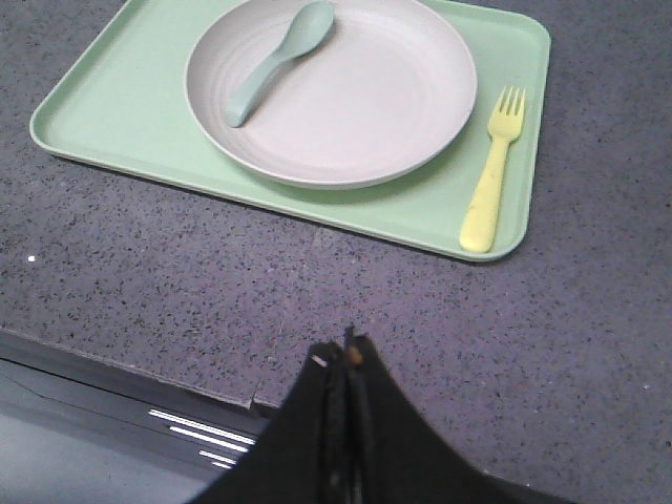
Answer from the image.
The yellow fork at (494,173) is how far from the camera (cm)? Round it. Along the camera's viewing axis, the yellow fork at (494,173) is 37 centimeters out.
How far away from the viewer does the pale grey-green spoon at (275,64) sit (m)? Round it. The camera sees the pale grey-green spoon at (275,64) at a depth of 0.43 meters.
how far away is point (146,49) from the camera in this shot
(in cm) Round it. From the lens, point (146,49) is about 45 centimeters away.
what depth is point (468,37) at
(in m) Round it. Along the camera's viewing axis, point (468,37) is 0.47 meters out.
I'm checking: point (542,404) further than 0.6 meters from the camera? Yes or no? no
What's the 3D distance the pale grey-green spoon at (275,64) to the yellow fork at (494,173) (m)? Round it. The straight-line distance between the pale grey-green spoon at (275,64) and the yellow fork at (494,173) is 0.20 meters.
